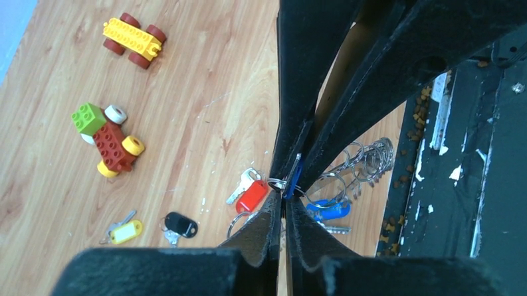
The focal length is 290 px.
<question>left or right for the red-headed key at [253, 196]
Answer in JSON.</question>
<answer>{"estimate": "left"}</answer>
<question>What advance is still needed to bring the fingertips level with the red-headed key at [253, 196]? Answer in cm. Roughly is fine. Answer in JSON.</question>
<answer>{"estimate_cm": 10}</answer>
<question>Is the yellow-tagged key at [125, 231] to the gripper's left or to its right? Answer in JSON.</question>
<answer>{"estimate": "left"}</answer>
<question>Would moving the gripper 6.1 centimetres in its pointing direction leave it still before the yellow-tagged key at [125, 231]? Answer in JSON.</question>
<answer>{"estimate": true}</answer>
